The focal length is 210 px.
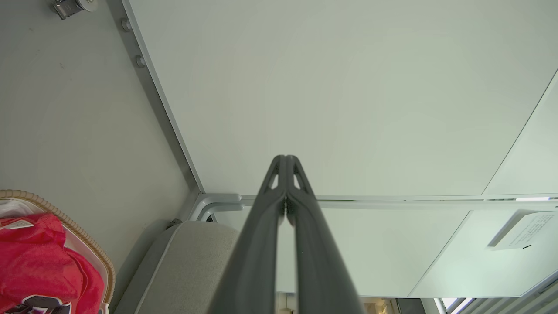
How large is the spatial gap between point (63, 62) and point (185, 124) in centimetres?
32.5

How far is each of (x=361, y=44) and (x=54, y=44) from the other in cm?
65.6

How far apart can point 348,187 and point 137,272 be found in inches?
28.14

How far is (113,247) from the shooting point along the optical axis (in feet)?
1.681

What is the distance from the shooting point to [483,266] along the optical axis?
101.7 cm

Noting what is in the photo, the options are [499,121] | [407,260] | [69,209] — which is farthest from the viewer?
[407,260]

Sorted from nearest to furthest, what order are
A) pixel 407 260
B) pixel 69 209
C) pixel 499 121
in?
1. pixel 69 209
2. pixel 499 121
3. pixel 407 260

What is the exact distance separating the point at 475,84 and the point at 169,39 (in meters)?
0.787

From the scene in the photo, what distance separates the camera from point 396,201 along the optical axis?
2.672ft

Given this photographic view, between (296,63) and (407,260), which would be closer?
(296,63)

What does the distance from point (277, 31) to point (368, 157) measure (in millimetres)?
477

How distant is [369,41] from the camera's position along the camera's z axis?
49.6 centimetres

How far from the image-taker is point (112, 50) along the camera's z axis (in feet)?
1.738

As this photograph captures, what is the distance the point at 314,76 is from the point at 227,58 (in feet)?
0.769

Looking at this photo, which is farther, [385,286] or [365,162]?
[385,286]

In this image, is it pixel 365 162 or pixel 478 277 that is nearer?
pixel 365 162

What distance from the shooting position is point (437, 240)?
3.012ft

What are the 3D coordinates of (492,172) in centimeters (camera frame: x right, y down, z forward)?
(72.1, 7.5, 68.9)

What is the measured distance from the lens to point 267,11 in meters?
0.482

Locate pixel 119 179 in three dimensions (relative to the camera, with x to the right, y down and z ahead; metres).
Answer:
(-0.415, 0.076, 0.544)

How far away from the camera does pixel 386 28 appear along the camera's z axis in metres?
0.473

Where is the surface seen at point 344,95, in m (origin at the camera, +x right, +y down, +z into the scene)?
(0.181, -0.153, 0.590)

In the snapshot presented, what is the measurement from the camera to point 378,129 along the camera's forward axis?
64.1 centimetres
